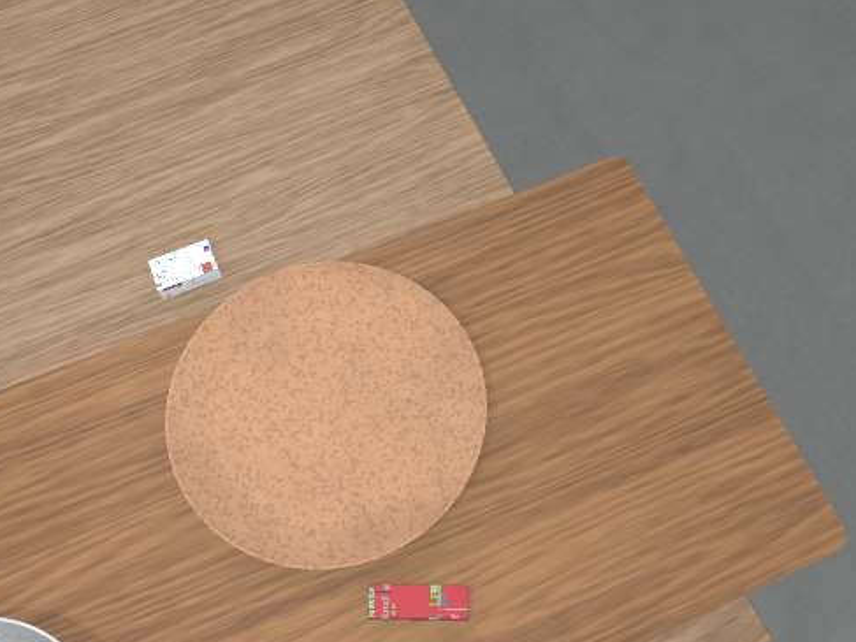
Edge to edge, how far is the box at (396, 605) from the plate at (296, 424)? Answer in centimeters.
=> 1.7 cm
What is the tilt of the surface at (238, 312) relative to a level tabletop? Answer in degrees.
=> 34 deg
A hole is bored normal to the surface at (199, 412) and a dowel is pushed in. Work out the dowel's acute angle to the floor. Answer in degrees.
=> 61 deg
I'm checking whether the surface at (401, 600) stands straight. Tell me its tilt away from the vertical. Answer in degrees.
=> 90 deg
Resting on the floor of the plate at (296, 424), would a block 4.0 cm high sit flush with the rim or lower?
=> no
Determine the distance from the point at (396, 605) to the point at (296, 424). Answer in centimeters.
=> 16.7 cm
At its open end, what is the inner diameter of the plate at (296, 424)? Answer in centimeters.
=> 25.2 cm
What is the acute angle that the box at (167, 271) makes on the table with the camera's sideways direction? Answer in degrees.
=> 23 deg
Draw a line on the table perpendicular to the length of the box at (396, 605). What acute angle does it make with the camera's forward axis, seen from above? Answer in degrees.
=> 2 deg
